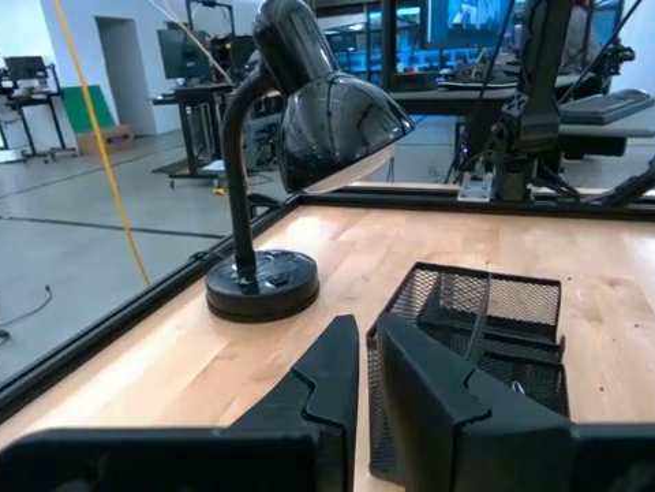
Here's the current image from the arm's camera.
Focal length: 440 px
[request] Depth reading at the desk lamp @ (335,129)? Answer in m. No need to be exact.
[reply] 0.3 m
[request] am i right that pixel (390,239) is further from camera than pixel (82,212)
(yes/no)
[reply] no
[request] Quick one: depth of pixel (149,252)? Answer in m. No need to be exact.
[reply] 2.9 m
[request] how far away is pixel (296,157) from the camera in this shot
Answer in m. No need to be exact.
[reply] 0.3 m
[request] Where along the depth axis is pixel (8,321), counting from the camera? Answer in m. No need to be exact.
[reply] 2.2 m
